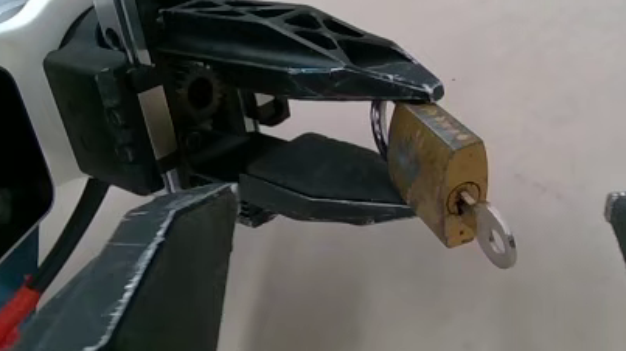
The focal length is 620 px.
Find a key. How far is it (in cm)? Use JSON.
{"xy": [488, 230], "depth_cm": 12.5}
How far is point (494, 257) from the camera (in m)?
0.127
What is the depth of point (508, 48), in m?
0.246
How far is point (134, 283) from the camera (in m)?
0.065
